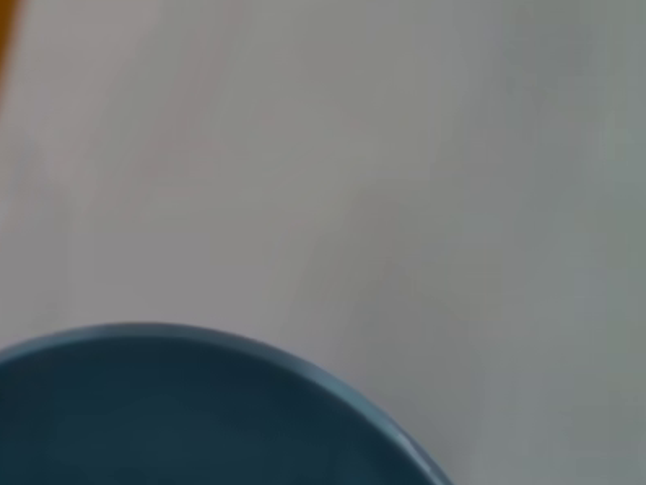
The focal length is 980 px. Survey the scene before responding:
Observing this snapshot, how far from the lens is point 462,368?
11.32 inches

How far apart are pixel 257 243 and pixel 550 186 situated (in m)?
0.094

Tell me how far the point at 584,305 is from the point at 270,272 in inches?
3.76

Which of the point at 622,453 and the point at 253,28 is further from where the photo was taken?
the point at 253,28

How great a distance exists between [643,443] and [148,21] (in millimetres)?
234

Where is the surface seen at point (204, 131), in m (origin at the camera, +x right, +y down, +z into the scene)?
(-0.042, -0.040, 0.348)

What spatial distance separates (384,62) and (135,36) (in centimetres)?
10.0

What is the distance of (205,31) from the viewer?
37.1 centimetres

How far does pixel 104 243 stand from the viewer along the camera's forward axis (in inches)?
13.13

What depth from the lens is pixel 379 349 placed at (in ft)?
0.969

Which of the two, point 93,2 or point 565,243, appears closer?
point 565,243

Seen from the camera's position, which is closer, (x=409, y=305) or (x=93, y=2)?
(x=409, y=305)

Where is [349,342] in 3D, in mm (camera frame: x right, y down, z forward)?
(8, 30, 298)

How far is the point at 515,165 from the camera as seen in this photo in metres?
0.316

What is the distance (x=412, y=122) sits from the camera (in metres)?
0.331

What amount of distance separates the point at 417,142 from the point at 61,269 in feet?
0.419

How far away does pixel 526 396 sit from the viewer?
0.919ft

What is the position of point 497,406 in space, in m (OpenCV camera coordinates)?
(0.048, 0.046, 0.280)

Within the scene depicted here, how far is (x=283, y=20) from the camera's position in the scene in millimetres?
366

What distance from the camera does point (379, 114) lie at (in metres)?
0.336
